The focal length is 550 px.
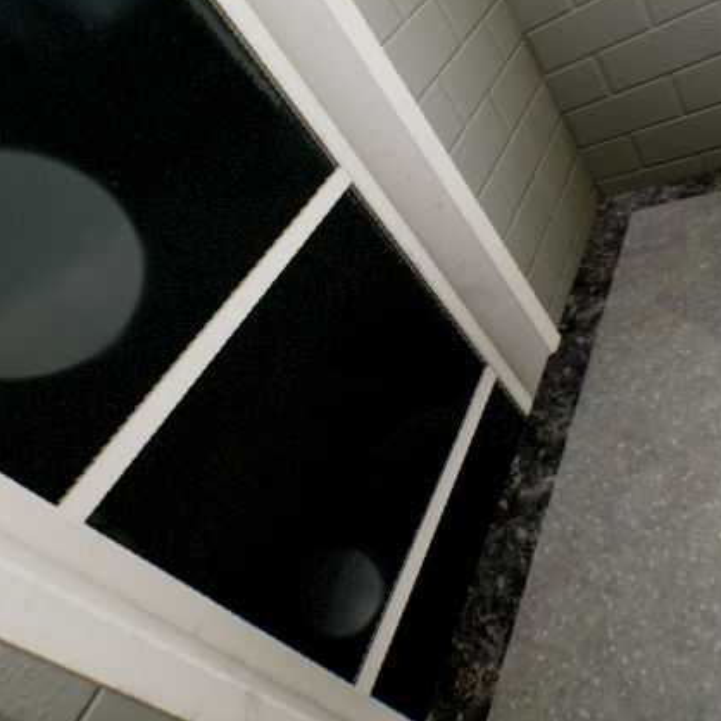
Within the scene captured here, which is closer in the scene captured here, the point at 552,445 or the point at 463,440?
the point at 552,445

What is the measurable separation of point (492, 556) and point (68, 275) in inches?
46.6

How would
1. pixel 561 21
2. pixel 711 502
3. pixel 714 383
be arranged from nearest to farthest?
pixel 711 502 → pixel 714 383 → pixel 561 21

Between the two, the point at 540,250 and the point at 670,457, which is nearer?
the point at 670,457

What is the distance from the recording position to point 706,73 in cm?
165

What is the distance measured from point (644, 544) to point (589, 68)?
62.2 inches

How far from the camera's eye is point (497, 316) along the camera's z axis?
1.77 m

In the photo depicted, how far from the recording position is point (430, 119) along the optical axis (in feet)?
4.78

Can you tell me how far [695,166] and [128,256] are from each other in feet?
6.44

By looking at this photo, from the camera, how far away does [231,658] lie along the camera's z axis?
46.3 inches

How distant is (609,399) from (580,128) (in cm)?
113

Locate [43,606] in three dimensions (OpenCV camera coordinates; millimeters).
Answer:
(-414, 320, 815)

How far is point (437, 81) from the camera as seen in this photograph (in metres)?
1.49

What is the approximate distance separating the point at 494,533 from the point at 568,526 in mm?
209

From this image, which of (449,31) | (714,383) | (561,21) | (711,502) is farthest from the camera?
(561,21)

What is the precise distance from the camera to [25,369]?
0.99m

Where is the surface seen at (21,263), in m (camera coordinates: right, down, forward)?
(-0.57, -0.17, 0.99)

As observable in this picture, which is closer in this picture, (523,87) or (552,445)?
(552,445)

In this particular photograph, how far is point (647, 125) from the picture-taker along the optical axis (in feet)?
6.14

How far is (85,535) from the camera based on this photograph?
3.36ft

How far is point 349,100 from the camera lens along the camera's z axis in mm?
1364

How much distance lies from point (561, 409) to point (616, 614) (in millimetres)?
598

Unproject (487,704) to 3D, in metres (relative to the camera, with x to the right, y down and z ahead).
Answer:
(0.29, 0.74, 1.26)
